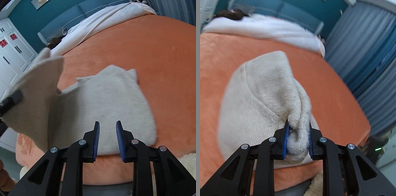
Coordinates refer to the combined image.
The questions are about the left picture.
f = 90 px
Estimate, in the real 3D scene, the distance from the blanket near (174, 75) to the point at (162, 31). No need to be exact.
Around 41 cm, point to point.
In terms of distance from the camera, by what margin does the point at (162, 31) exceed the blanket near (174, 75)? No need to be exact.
I'd say 16 cm.
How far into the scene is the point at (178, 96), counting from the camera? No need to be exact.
16 cm or so.
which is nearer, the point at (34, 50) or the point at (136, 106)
The nearer one is the point at (136, 106).
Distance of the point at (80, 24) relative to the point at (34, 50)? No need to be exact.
About 152 cm apart.
